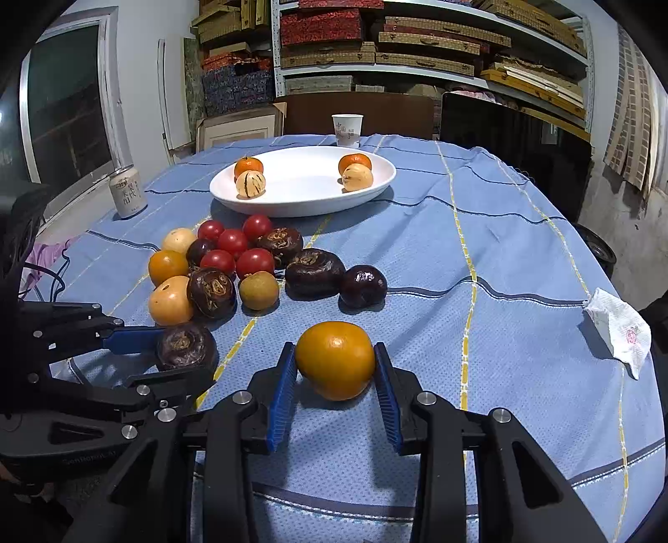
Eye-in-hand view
Turn the image a quarter turn counterclockwise. Which of the small dark purple round fruit located at 363,285 or the paper cup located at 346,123 would then be further right?
Options: the small dark purple round fruit | the paper cup
the small dark purple round fruit
A rope from the camera is just long enough to reach the paper cup. Would it reach the plain yellow-orange fruit located at 335,357 too?
Options: no | yes
yes
